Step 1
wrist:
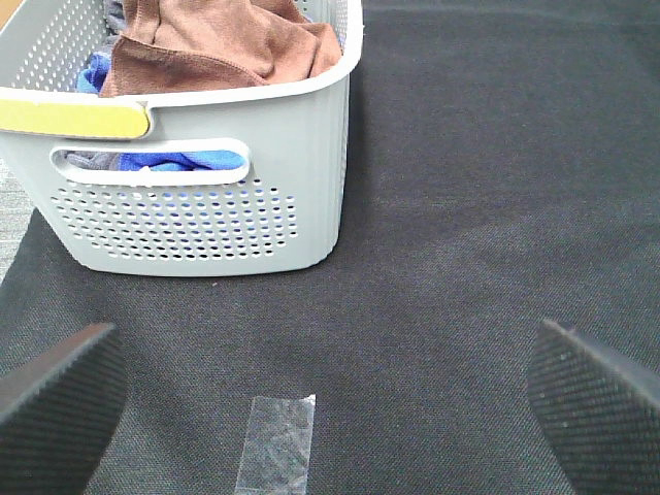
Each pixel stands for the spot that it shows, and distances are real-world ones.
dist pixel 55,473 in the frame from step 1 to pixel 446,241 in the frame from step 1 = 15 inches
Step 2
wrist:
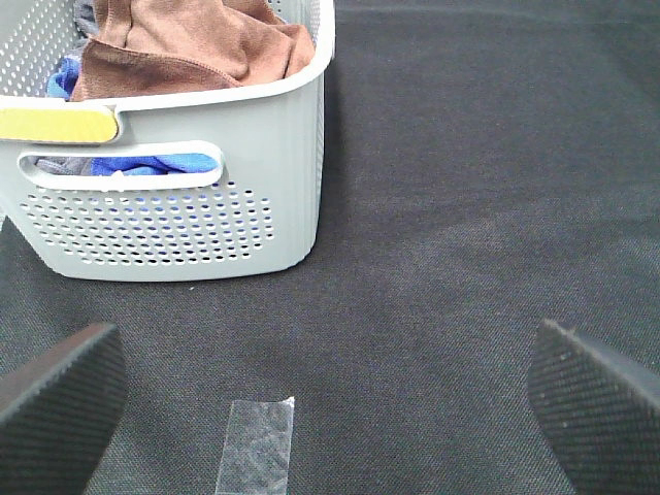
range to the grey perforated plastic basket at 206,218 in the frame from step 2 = 14 inches
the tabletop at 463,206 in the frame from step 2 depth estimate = 19 inches
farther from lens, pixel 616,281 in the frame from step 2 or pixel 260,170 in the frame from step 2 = Pixel 616,281 in the frame from step 2
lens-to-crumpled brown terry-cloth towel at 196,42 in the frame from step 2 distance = 20 inches
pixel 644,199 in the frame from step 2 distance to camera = 19 inches
